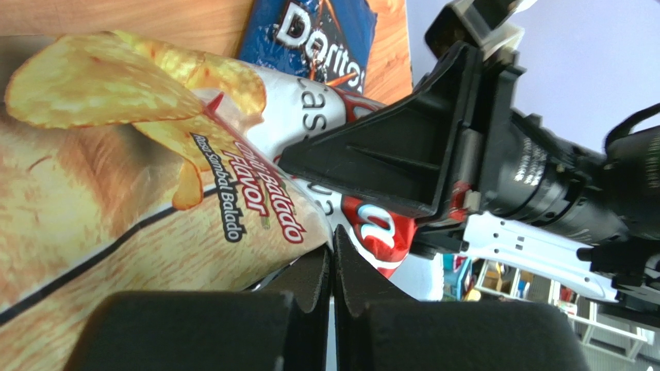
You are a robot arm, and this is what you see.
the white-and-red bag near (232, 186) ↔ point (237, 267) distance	0.03 m
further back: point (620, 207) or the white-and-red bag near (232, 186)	Point (620, 207)
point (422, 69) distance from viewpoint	0.61 m
